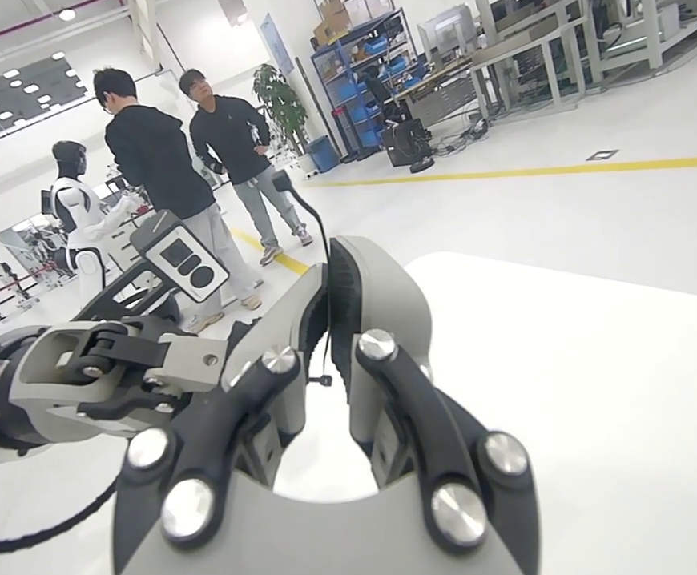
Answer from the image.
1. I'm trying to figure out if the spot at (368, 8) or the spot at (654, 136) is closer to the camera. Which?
the spot at (654, 136)
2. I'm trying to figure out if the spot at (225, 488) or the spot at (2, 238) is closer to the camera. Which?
the spot at (225, 488)
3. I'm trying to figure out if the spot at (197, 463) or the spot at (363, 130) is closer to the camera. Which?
the spot at (197, 463)
